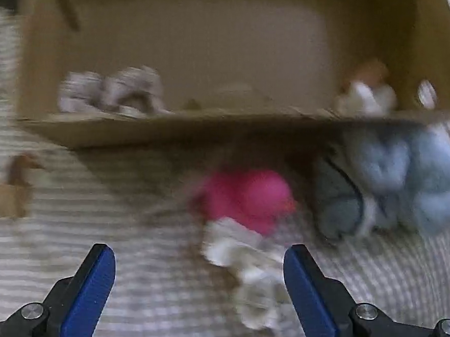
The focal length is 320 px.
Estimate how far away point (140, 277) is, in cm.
16.1
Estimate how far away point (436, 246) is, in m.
0.175
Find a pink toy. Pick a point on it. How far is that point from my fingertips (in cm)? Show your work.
Where the fingertips would meet: pixel (198, 247), depth ≈ 13.1 cm
Pink toy: pixel (254, 199), depth ≈ 16.5 cm
Ahead = object depth - fingertip depth = 16.5 - 13.1 = 3.4 cm
Right of the fingertips ≈ 3.0 cm
Down from the fingertips ≈ -1.6 cm
Straight-line distance = √(ahead² + right² + down²) = √(3.4² + 3.0² + (-1.6)²) = 4.8 cm
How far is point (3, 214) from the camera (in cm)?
16.8
